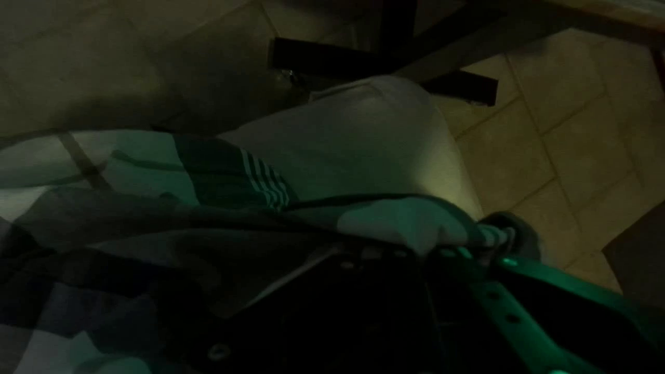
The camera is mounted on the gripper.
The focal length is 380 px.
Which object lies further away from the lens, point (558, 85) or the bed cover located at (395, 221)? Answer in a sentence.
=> Comparing point (558, 85) with the bed cover located at (395, 221), the object at greater depth is point (558, 85).
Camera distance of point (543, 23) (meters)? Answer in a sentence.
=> In this image, the depth of point (543, 23) is roughly 0.505 m.
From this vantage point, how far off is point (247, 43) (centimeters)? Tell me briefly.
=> The distance between the lens and point (247, 43) is 103.6 cm.
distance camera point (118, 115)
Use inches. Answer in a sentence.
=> From the viewpoint of this photo, point (118, 115) is 38.6 in away.
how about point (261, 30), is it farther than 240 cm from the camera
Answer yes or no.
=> no
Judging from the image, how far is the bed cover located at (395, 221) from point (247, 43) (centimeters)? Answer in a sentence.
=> Going straight from the bed cover located at (395, 221) to point (247, 43) covers 102.7 cm.
